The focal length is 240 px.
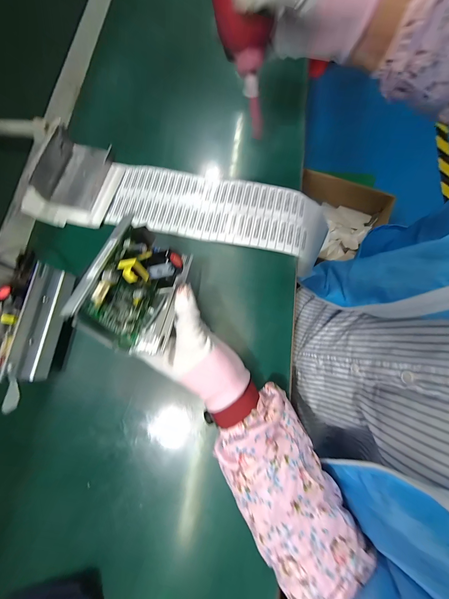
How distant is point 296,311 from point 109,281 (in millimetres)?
378

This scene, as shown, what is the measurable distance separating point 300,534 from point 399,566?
0.07 meters

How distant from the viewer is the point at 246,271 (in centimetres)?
34.2

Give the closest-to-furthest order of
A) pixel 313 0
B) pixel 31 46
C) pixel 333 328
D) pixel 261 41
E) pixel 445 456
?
pixel 445 456 → pixel 313 0 → pixel 261 41 → pixel 333 328 → pixel 31 46

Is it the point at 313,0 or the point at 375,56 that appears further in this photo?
the point at 375,56

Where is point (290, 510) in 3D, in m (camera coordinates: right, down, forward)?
(0.057, 0.184, 0.212)

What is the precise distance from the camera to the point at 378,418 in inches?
9.00

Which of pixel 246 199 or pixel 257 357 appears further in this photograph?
pixel 246 199

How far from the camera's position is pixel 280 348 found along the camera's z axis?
0.33 meters

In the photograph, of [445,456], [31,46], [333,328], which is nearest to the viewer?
[445,456]

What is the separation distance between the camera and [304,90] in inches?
14.96

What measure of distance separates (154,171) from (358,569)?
515 mm

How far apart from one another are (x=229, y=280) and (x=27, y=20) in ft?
5.75

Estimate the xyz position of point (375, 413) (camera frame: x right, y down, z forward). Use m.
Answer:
(0.148, 0.111, 0.238)

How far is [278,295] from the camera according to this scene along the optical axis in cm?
34.2

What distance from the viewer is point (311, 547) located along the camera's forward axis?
8.12 inches

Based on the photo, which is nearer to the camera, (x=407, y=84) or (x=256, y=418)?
(x=256, y=418)

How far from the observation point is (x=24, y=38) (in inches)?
45.74

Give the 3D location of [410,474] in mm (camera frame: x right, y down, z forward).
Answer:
(136, 127, 177)

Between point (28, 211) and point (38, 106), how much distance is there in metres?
1.49

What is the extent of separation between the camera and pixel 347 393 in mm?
305

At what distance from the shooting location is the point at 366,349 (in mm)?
272

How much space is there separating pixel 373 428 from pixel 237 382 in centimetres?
13.4
